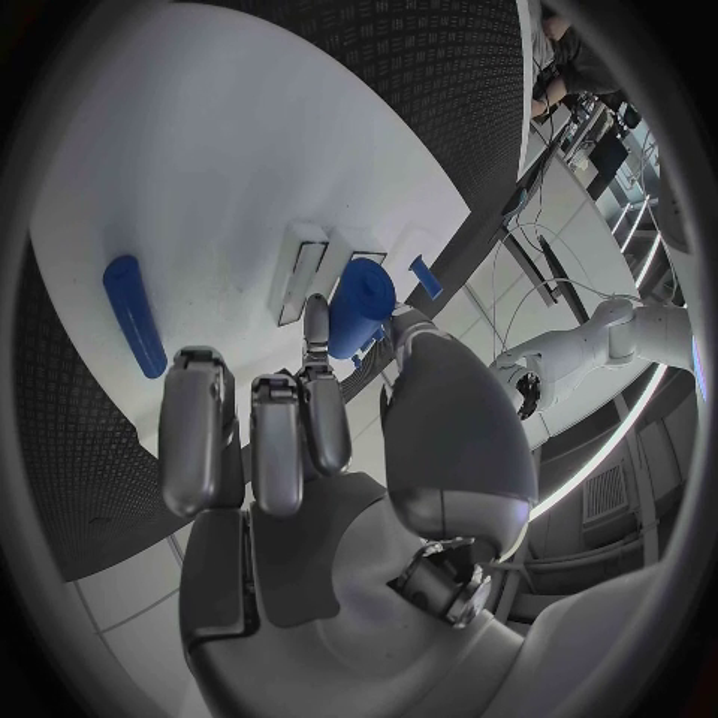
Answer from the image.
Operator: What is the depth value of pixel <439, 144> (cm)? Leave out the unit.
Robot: 11.2
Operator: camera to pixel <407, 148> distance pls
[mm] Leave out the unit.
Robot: 98
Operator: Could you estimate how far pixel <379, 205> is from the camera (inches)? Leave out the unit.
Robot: 4.9
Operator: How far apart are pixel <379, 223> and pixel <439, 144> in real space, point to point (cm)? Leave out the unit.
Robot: 7.2
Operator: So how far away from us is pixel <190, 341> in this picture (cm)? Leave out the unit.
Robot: 8.9
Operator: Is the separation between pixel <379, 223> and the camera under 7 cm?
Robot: no
